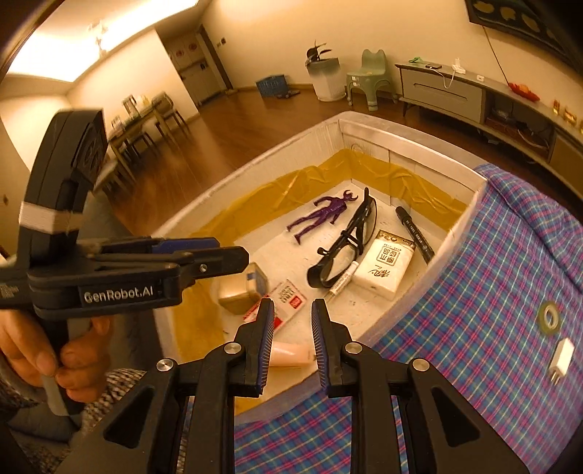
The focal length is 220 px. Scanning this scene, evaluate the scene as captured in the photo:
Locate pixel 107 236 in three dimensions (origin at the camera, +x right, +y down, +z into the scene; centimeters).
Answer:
(-76.4, -4.4, 70.1)

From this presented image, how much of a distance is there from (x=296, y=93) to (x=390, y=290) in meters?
2.994

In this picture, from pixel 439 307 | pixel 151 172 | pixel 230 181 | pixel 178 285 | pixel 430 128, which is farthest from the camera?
pixel 151 172

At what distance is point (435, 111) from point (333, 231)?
146.6cm

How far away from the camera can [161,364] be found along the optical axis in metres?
0.063

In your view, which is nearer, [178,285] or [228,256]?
[178,285]

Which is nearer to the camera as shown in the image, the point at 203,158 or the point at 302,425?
the point at 302,425

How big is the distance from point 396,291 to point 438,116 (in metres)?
1.812

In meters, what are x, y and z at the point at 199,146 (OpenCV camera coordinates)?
(-1.069, -1.172, 2.253)

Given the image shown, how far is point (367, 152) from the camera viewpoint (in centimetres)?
28.0

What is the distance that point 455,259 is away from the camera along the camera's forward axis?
0.233 meters

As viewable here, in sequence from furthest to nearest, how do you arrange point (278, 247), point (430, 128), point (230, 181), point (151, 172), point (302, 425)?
1. point (151, 172)
2. point (430, 128)
3. point (278, 247)
4. point (230, 181)
5. point (302, 425)

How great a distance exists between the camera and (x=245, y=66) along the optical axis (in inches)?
119.62

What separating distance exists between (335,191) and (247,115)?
2.599 metres

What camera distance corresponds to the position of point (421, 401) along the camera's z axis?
0.048m

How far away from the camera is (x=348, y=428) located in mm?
166

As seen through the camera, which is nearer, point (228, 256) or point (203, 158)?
point (228, 256)

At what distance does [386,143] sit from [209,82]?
221.16 inches

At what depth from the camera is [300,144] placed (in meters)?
0.279

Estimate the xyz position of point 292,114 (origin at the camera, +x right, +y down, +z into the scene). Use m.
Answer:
(0.012, -1.304, 1.928)

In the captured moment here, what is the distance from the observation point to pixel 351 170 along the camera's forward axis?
0.342m

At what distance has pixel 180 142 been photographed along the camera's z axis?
272.0 centimetres

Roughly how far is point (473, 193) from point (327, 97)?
7.377ft
